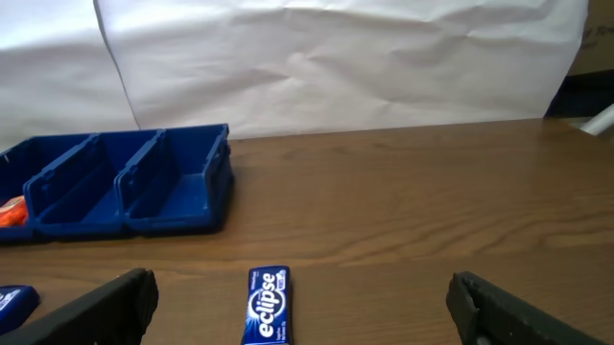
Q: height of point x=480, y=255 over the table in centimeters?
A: Relative to the table, the height of point x=480, y=255 is 0.0 centimetres.
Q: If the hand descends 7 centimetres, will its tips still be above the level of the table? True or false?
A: True.
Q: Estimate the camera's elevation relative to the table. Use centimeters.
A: The camera is 24.8 centimetres above the table.
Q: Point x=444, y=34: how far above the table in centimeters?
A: Point x=444, y=34 is 17.1 centimetres above the table.
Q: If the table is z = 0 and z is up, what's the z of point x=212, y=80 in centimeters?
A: Measured up from the table, point x=212, y=80 is at 12.0 centimetres.
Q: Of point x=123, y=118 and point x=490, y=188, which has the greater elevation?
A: The one that's higher is point x=123, y=118.
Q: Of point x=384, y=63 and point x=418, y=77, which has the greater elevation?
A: The one that's higher is point x=384, y=63.
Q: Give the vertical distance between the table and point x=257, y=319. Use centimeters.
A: Point x=257, y=319 is 2.4 centimetres above the table.
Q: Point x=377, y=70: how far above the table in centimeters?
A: Point x=377, y=70 is 11.7 centimetres above the table.
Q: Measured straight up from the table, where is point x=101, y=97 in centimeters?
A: Measured up from the table, point x=101, y=97 is at 10.4 centimetres.
